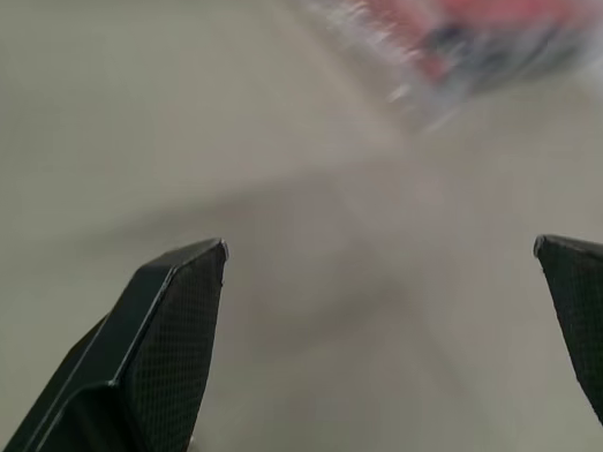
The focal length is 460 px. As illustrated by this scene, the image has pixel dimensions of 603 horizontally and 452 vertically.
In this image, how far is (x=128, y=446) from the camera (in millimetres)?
63

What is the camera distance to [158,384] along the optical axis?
66 mm

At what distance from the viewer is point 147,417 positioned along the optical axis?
0.06 meters

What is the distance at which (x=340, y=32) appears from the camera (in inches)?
13.18

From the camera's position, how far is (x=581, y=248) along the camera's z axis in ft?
0.27

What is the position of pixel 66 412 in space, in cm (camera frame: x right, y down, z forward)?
(-2.8, 2.3, 5.5)

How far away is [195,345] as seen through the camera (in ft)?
0.27

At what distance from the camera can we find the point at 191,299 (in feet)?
0.27

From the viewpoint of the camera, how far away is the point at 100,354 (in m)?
0.06

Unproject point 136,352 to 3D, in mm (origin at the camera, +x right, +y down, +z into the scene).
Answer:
(-22, 17, 61)

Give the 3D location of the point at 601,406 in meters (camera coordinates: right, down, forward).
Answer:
(0.052, 0.031, 0.075)

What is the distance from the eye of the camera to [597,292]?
7.6 cm
